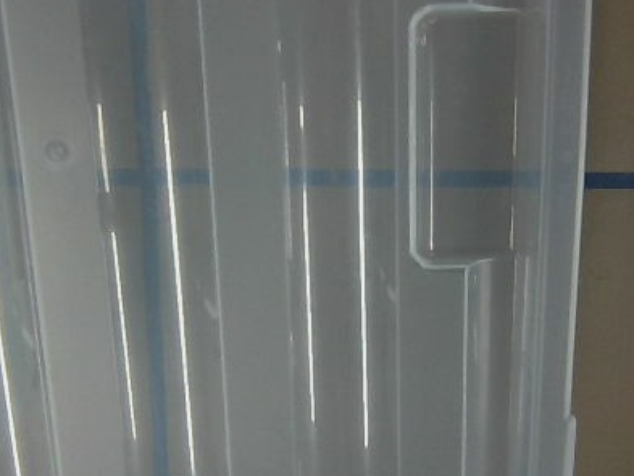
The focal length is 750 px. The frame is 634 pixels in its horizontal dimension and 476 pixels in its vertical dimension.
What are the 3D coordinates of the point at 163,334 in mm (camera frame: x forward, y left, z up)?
(463, 93, -59)

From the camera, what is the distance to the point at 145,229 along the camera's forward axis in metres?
0.446

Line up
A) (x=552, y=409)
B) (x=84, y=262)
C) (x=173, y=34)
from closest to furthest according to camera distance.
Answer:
(x=552, y=409) < (x=173, y=34) < (x=84, y=262)

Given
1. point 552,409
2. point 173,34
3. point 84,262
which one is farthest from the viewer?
point 84,262

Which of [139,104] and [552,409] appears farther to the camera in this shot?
[139,104]

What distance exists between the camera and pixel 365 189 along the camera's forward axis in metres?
0.445

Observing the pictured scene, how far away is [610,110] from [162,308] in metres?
0.290

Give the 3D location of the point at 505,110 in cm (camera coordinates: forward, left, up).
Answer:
(40.8, -10.4, 7.0)

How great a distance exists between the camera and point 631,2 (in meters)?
0.412

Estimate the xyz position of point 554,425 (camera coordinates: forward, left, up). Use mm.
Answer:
(273, -87, -69)

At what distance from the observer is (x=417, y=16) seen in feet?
1.353

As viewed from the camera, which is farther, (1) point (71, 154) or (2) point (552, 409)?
(1) point (71, 154)

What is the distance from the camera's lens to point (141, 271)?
452 mm

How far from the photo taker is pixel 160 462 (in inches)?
19.03

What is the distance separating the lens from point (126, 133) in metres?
0.431

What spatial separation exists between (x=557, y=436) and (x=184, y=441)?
277 millimetres

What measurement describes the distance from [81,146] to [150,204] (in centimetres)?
5.0

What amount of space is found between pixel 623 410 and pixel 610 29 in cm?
24.0

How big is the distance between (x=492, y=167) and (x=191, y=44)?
181mm

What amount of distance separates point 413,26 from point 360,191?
0.099m

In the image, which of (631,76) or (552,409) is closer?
(552,409)

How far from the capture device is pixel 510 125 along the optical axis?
1.334 ft

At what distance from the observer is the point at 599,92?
42.5cm
